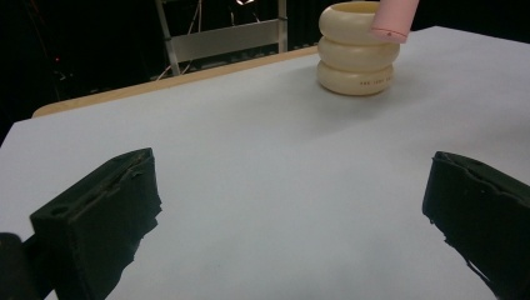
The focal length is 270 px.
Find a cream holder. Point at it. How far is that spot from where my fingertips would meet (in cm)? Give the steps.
Where the fingertips would meet: pixel (289, 165), depth ≈ 11.2 cm
Cream holder: pixel (358, 56), depth ≈ 31.9 cm
Ahead = object depth - fingertip depth = 31.9 - 11.2 = 20.7 cm
Right of the fingertips ≈ 10.1 cm
Down from the fingertips ≈ -11.6 cm
Distance = √(ahead² + right² + down²) = √(20.7² + 10.1² + (-11.6)²) = 25.8 cm
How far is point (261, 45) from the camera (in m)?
1.833
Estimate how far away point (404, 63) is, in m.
0.438
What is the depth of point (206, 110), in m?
0.342
